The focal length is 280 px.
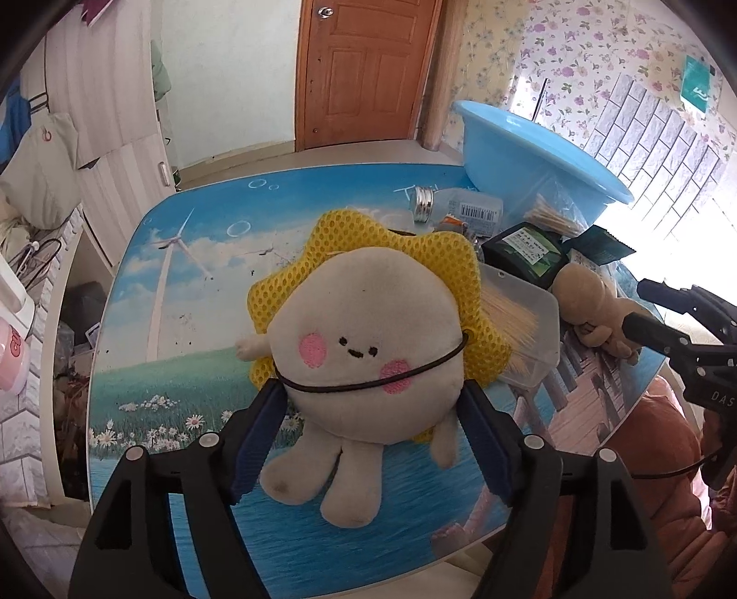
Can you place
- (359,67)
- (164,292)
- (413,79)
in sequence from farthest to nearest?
(413,79), (359,67), (164,292)

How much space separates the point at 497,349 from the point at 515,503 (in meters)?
0.07

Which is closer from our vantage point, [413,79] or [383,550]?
[383,550]

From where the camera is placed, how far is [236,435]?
7.2 centimetres

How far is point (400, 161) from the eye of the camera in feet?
4.96

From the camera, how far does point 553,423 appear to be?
0.449 ft

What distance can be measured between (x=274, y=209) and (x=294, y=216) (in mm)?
23

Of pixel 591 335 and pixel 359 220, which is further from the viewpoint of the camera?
pixel 591 335

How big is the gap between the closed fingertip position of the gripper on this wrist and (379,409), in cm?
3.6

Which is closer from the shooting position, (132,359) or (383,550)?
(383,550)

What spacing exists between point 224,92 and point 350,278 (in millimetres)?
1535

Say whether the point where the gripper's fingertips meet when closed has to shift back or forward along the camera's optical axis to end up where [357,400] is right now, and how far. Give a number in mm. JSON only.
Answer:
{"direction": "back", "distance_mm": 36}

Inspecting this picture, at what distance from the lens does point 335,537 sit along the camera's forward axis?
0.312 feet

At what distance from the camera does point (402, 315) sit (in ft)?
0.32

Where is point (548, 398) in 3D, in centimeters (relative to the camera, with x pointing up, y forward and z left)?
(-5.7, 14.7, -11.3)

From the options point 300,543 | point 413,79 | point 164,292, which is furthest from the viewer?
point 413,79

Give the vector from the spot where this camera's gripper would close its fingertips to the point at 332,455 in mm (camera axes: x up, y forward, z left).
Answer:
(-23, -30, 15)

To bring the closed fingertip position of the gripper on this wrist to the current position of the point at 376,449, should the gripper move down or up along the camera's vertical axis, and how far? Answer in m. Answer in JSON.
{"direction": "down", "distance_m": 0.022}

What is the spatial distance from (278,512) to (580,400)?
0.638ft

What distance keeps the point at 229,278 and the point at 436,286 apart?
0.14m

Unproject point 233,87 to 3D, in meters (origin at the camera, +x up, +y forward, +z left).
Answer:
(1.094, 0.955, 0.676)

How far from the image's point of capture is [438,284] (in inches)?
4.21

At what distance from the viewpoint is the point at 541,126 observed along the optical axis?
0.32m

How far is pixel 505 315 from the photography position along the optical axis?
166mm

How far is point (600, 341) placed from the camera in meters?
0.16

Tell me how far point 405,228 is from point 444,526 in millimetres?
214

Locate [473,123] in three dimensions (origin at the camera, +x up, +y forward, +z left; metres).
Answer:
(0.185, 0.225, -0.103)
